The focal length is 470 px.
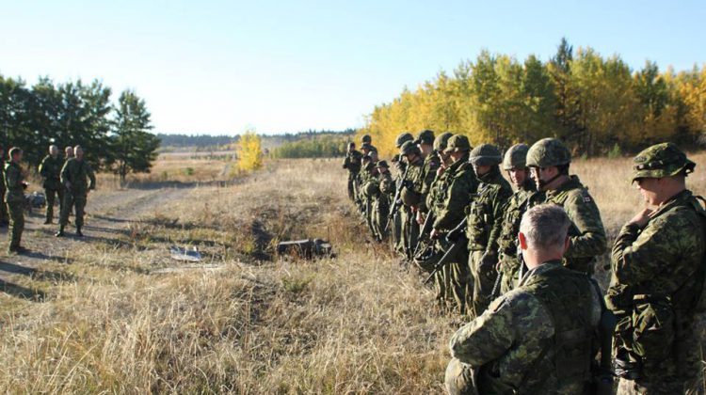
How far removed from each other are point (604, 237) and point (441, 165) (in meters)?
3.48

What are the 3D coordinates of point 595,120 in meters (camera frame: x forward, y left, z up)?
(32.94, -17.08, 5.41)

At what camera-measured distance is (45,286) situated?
6.13 meters

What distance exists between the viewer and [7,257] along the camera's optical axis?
7.75 meters

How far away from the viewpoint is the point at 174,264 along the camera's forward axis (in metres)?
7.16

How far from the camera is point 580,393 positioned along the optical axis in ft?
6.61

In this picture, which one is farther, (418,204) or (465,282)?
(418,204)

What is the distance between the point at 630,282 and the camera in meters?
2.69

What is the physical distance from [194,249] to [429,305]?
4794 millimetres

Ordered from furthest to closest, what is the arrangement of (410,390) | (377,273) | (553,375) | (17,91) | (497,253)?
(17,91), (377,273), (497,253), (410,390), (553,375)

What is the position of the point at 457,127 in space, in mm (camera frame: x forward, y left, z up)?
(30578, -6867, 4588)

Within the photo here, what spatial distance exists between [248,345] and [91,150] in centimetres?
2488

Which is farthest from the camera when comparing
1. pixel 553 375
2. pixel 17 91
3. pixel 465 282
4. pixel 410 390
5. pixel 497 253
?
pixel 17 91

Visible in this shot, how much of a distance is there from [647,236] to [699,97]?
41494 mm

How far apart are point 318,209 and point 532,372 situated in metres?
11.6

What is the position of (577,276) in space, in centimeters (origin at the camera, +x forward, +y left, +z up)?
(194, -93, -33)

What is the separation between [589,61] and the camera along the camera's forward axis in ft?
113

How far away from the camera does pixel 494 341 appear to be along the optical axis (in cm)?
185

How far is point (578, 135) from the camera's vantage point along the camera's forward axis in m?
35.4

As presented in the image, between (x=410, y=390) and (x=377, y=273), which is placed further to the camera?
(x=377, y=273)

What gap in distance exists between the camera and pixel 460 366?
2078 mm

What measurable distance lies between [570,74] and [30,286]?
38.3m
